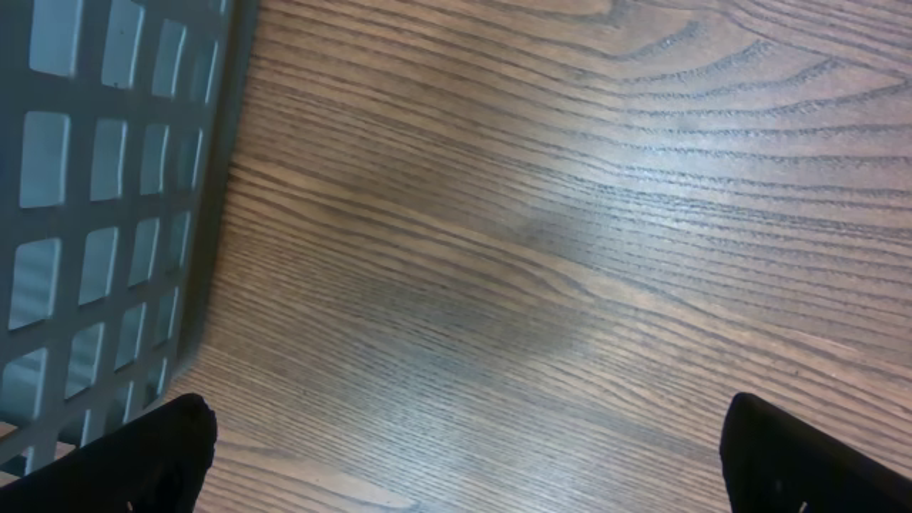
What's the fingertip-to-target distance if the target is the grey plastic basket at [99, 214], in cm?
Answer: 13.6
